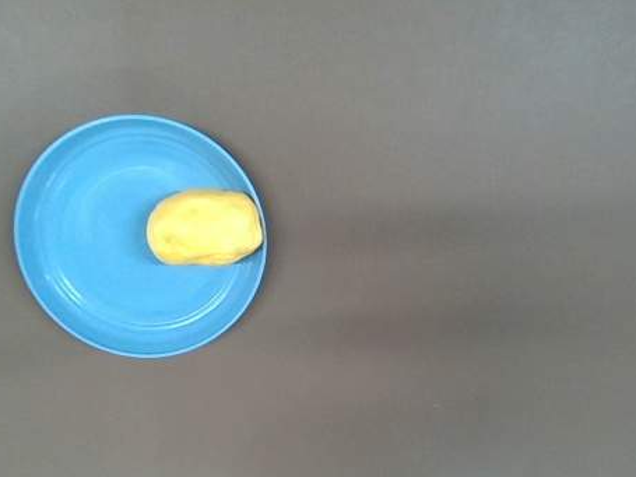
Query: For a robot that picked up the potato, which way would it carry it to reach the plate @ (95, 255), left or right in the frame?
Result: left
Query: Is the potato narrow enough for the jaws at an opening of 0.02 meters? Write 1 for yes and 0 for no.
Result: 0
